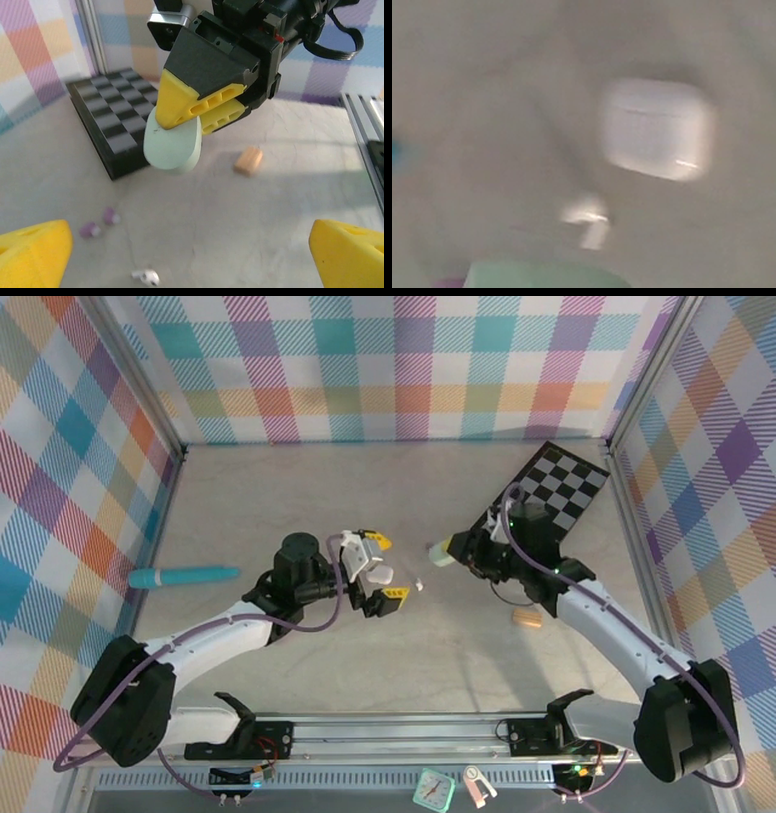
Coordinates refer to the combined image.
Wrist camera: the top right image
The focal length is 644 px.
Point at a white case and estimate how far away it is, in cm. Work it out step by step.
Pixel: (654, 126)
Edges: (651, 175), (662, 81)
Size in the image = sqrt((662 - 651)^2 + (175 - 81)^2) = 95 px
True size ≈ 4.4 cm
Depth = focal length * true size / size in the image = 644 * 4.4 / 95 = 29.8 cm
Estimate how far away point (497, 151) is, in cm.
44.0
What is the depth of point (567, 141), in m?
0.377
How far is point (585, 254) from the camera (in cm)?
36.3
